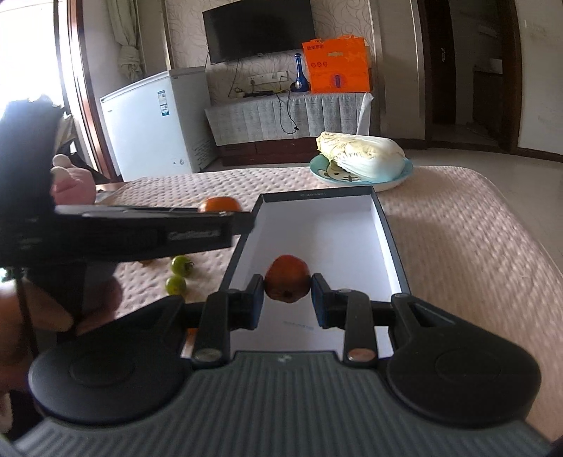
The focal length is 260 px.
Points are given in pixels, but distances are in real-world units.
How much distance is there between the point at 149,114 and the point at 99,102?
0.77 metres

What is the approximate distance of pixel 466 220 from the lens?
33.4 cm

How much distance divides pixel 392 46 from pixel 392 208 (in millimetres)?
1902

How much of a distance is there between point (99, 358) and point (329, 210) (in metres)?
0.37

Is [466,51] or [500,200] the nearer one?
[500,200]

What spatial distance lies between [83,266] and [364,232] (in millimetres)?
325

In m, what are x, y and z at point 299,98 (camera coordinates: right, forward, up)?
(0.097, 1.647, 0.796)

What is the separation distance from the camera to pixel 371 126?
179.7 centimetres

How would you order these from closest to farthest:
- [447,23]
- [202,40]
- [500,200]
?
[500,200] < [202,40] < [447,23]

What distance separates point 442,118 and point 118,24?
3872 mm

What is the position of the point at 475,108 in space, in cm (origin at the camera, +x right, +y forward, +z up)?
(247.5, 252.2, 139.9)

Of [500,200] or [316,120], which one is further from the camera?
[316,120]

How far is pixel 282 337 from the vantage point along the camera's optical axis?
0.23 m

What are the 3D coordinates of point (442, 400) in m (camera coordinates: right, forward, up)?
(0.032, 0.036, -0.037)

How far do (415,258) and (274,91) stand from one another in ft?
6.90

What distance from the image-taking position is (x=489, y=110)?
7.173 ft

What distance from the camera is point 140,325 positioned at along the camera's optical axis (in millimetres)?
67

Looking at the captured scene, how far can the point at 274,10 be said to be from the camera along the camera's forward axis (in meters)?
1.60

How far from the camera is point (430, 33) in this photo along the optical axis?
7.318ft

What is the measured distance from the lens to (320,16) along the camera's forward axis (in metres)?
1.62

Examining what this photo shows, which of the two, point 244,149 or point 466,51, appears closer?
point 244,149

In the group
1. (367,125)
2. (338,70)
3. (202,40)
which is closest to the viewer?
(338,70)

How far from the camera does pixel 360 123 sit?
1.63m
